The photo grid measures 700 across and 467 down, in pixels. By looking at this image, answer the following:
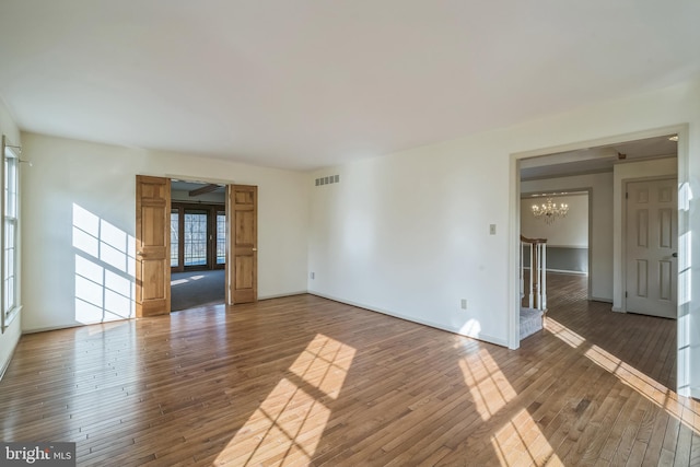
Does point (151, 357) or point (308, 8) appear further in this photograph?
point (151, 357)

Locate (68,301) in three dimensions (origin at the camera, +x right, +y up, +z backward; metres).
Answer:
(-3.89, -0.94, -4.40)

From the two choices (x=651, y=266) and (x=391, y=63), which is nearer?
(x=391, y=63)

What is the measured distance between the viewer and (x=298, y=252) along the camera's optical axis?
22.3 ft

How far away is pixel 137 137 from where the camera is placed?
14.0ft

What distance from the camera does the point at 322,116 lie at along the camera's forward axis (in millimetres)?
3467

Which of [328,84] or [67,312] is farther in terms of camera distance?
[67,312]

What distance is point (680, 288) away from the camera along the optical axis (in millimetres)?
2688

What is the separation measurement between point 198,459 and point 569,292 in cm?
764

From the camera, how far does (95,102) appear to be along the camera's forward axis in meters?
3.08

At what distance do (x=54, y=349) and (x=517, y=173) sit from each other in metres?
5.67

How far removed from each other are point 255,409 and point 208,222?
32.5 feet

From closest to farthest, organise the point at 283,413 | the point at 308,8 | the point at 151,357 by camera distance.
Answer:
the point at 308,8 → the point at 283,413 → the point at 151,357

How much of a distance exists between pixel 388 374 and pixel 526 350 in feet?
5.78

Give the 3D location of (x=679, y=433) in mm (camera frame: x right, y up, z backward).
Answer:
(2198, -1334, -2123)

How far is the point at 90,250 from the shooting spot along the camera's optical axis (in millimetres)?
4543

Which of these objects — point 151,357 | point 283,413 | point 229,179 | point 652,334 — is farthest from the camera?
point 229,179

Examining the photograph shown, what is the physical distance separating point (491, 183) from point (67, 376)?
4837 mm

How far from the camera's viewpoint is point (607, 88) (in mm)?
2723

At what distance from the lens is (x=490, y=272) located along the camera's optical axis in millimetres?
3887

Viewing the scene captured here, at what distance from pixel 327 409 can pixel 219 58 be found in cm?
270

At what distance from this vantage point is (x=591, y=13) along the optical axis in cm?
180

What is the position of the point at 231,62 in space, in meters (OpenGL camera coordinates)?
(-0.87, 1.25, -2.34)
